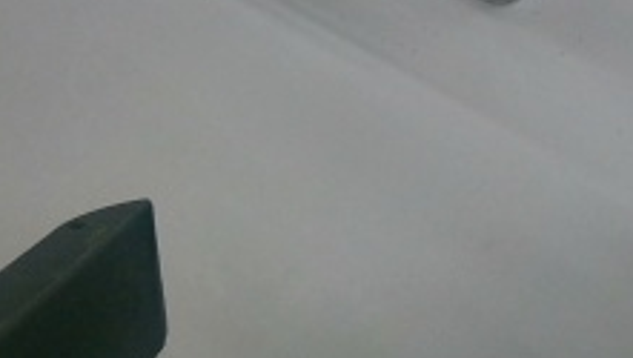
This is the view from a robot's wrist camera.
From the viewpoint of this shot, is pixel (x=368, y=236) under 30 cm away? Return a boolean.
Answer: True
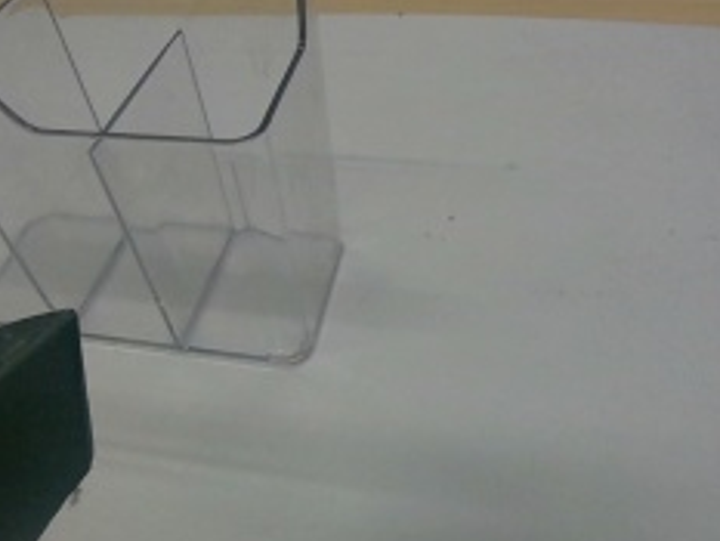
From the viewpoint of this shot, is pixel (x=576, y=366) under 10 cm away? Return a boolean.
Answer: False
